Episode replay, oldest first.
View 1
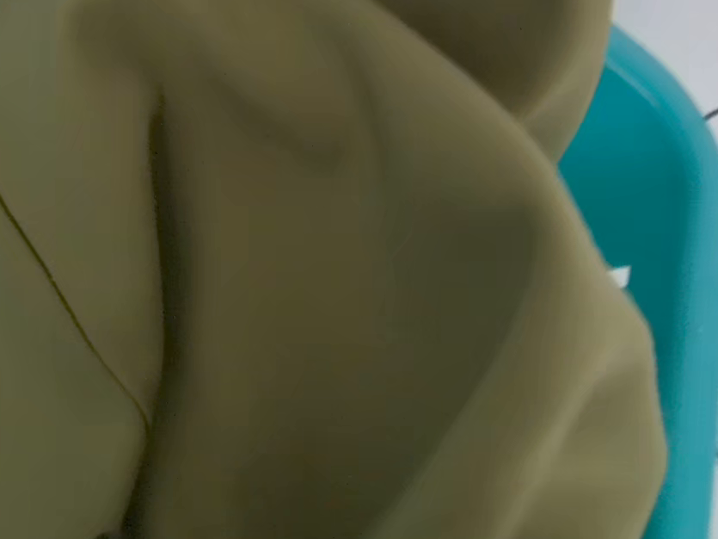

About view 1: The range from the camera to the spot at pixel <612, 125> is six inches.
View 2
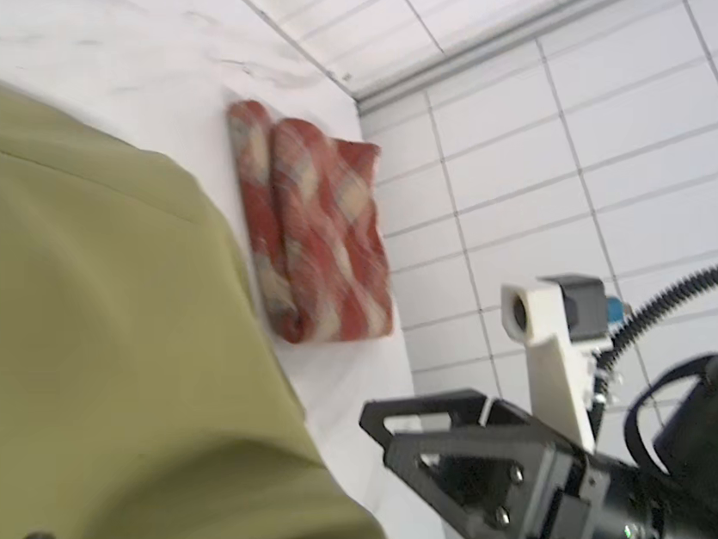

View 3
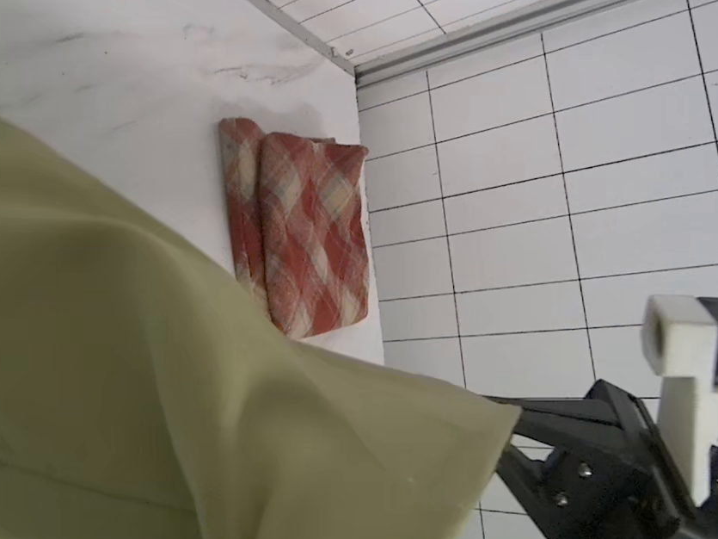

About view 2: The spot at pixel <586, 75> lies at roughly thirty-three inches from the camera.
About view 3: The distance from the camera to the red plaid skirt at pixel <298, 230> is twenty-four inches.
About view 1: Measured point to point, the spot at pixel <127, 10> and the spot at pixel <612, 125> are five inches apart.
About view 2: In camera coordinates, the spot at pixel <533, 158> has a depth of thirty-three inches.
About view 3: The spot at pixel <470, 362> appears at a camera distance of thirty-five inches.
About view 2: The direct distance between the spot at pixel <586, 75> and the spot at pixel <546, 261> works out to nine inches.
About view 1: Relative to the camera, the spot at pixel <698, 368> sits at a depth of six inches.
